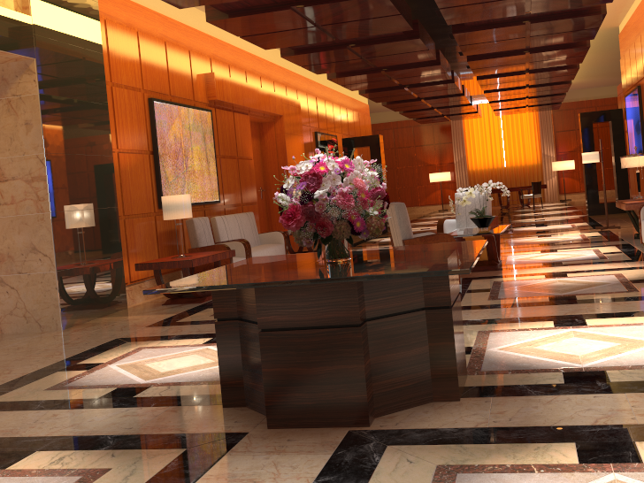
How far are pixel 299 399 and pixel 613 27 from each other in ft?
51.0

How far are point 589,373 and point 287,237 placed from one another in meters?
9.79

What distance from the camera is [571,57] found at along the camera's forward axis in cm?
1473

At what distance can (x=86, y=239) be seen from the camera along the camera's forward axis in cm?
854

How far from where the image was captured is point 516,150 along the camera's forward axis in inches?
1185

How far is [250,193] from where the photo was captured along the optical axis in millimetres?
13754

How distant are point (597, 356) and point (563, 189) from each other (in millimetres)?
26393

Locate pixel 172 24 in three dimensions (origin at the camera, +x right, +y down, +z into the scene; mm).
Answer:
(-2145, -3108, 11159)

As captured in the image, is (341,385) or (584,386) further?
(584,386)

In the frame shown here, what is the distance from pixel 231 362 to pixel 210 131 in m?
8.13

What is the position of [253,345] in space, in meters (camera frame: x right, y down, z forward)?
(-0.36, 0.55, 4.22)

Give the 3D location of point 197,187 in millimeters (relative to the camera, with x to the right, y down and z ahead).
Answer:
(-1807, -782, 11449)

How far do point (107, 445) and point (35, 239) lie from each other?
459cm

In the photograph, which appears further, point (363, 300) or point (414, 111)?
point (414, 111)

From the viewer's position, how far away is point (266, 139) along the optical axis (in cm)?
1553

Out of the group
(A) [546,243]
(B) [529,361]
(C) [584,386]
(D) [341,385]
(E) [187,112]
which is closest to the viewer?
(D) [341,385]

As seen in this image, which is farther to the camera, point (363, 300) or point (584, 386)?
point (584, 386)

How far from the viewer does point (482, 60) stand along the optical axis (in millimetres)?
14091

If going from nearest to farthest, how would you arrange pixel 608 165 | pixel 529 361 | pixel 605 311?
1. pixel 529 361
2. pixel 605 311
3. pixel 608 165

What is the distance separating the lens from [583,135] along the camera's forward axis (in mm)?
18596

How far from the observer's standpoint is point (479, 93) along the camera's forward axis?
27536 millimetres

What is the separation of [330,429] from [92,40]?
21.5 ft

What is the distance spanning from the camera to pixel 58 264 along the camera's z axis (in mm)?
8022
